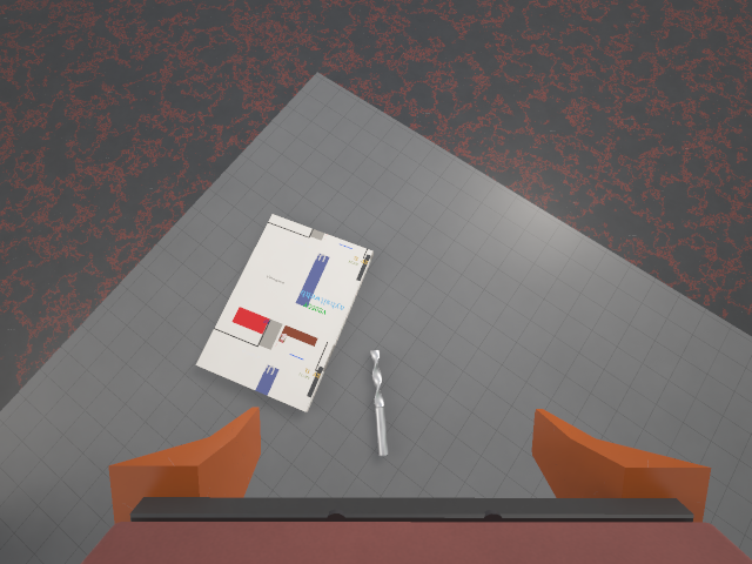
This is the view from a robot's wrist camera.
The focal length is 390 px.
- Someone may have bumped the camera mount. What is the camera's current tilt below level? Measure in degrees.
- 74 degrees
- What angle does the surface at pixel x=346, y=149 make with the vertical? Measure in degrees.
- 90 degrees
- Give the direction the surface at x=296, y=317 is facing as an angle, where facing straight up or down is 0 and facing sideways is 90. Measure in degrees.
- 0 degrees
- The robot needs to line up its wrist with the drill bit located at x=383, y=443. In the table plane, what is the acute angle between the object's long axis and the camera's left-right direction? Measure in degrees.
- 85 degrees
